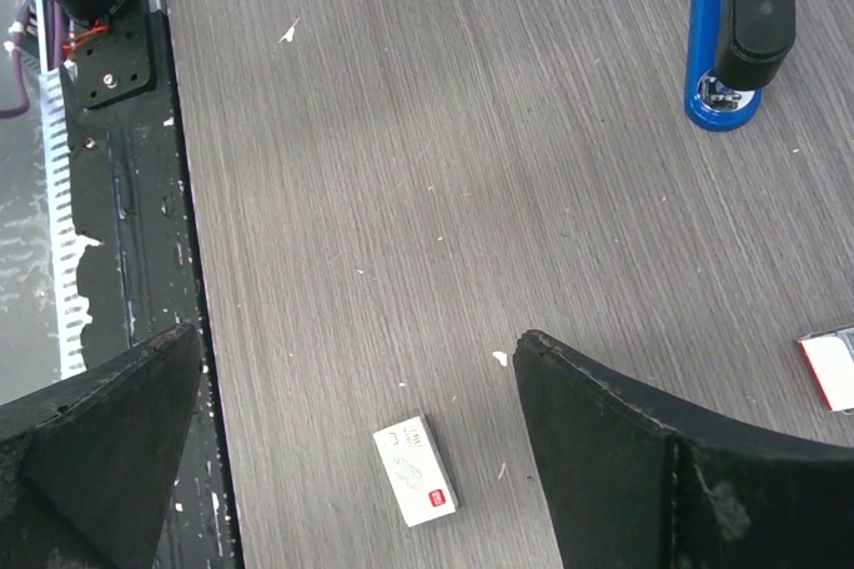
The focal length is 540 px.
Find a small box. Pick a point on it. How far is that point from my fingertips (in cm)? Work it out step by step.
Where the fingertips would meet: at (355, 341), depth ≈ 14.9 cm
Small box: at (405, 443), depth ≈ 31.5 cm
Forward = object depth - fingertip depth = 31.5 - 14.9 = 16.6 cm
Right of the fingertips ≈ 2.5 cm
Down from the fingertips ≈ 8.0 cm
Total distance = √(forward² + right² + down²) = √(16.6² + 2.5² + 8.0²) = 18.6 cm
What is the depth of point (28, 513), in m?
0.07
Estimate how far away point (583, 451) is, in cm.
10.4
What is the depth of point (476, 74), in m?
0.35
